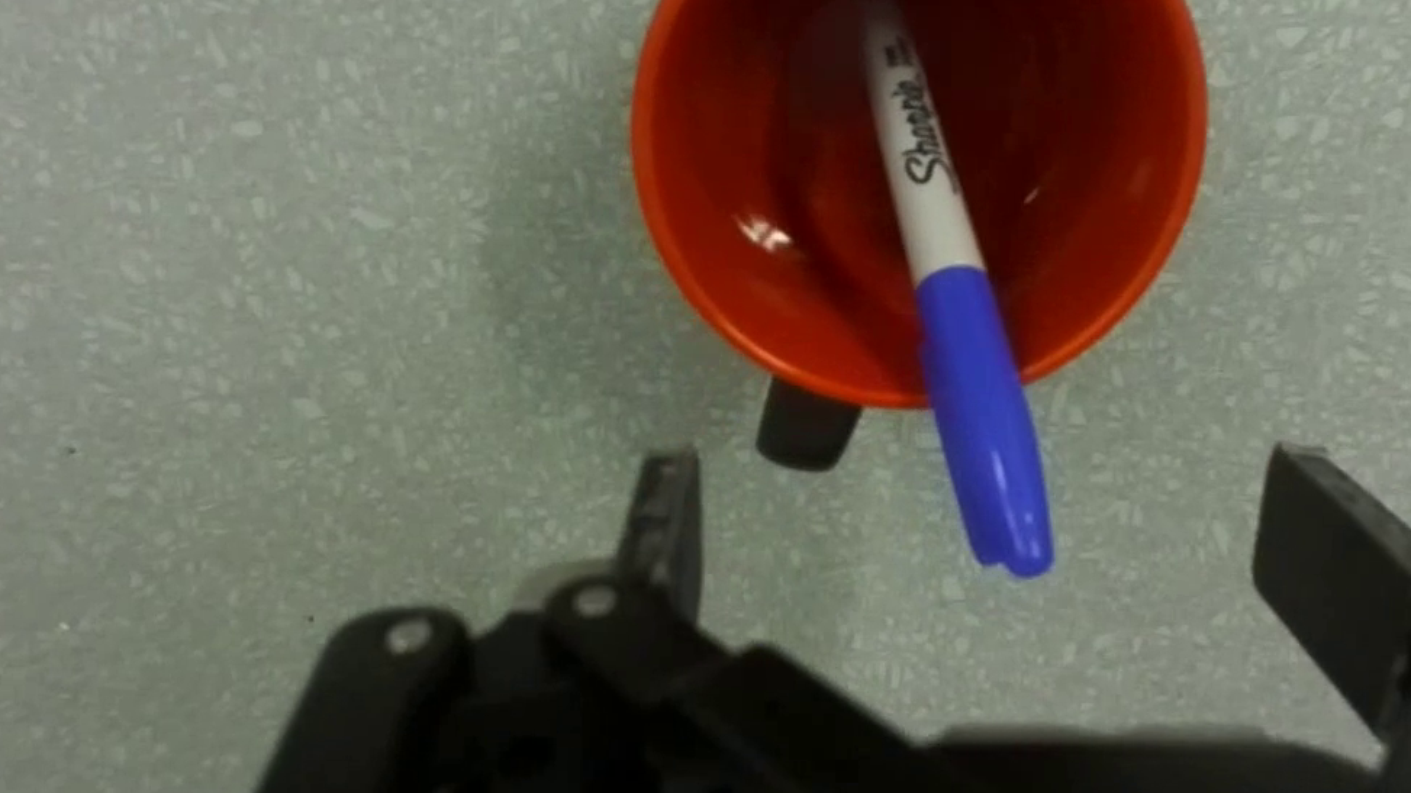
(1) Taking depth into account, what's the distance between the mug seen at (743, 181) and the pen cap seen at (982, 410)? [centimeters] Reply in plain English.
Solution: The distance separating the mug and the pen cap is roughly 8.5 cm.
(2) Give me the longest visible dimension of the pen cap. [centimeters] Reply in plain English.
Solution: Tip to tip, the pen cap measures about 5.1 cm.
(3) I need the width of the pen cap. [centimeters] Reply in plain English.
Solution: A gripper closing on the pen cap needs an opening of about 1.4 cm.
(4) Which object has the greater depth, the mug or the pen cap? Reply in plain English.
Solution: Given the mug and the pen cap, the farther one from the lens is the mug.
